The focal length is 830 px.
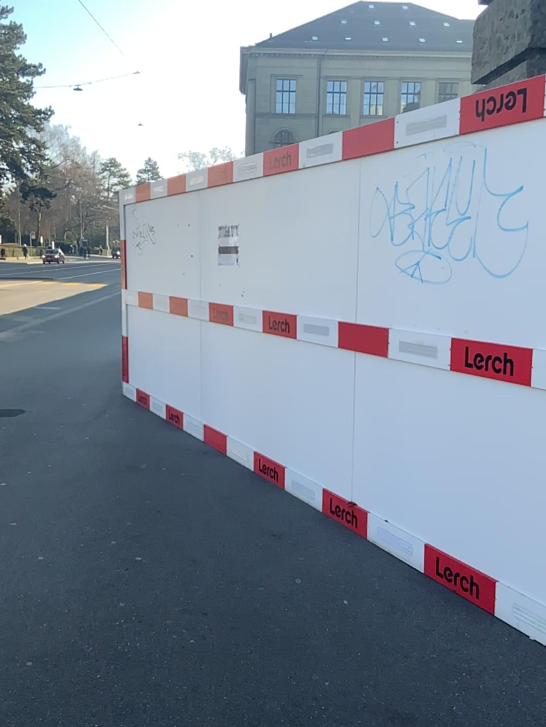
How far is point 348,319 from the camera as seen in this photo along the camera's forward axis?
14.7ft

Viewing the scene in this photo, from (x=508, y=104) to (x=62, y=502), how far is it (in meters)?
3.21

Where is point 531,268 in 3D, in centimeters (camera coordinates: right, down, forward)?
(98, -36, 319)

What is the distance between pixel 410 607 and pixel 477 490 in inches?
22.8

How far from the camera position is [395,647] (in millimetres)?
3207

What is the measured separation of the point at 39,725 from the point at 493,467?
2007 mm

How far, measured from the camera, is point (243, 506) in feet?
15.8

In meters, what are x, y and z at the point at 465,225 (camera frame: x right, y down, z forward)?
(0.81, -0.58, 3.55)

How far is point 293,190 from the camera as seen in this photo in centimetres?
492

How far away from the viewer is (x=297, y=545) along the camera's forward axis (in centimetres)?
426

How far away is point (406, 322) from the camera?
4.00 metres

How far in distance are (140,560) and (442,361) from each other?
1.73 metres

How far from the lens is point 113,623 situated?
3.38 metres

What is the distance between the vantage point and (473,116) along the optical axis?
343cm

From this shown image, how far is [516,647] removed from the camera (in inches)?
127

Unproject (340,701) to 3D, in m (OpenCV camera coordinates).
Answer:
(0.23, 1.15, 2.80)
